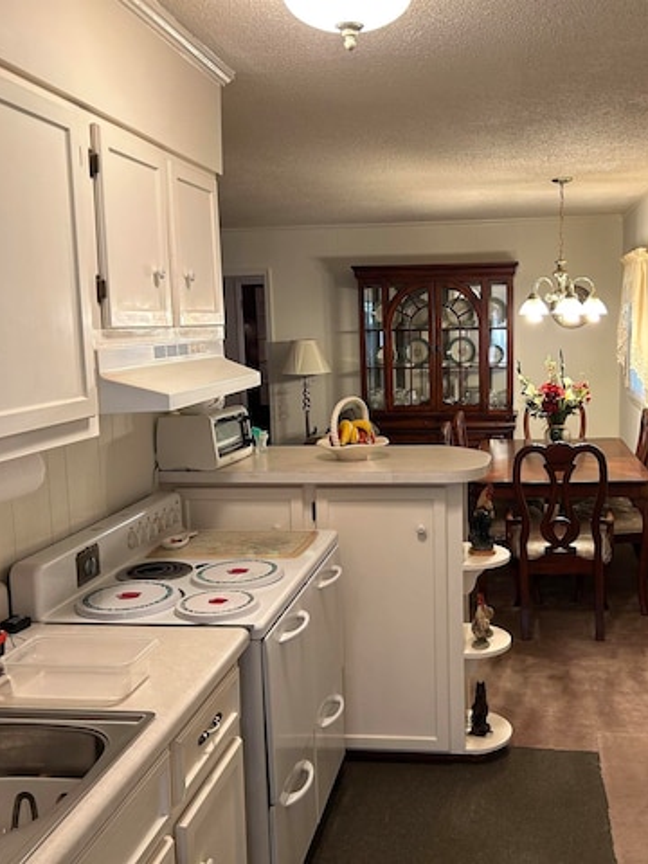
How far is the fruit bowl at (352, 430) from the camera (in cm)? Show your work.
Edges: (340, 400), (374, 457)
Physical span ≈ 23.9 cm
Span in the image = √((374 − 340)² + (457 − 400)²) = 66 px
Focal length ≈ 830 px
Distance from the camera = focal length × physical span / span in the image = 830 × 23.9 / 66 = 300.6 cm
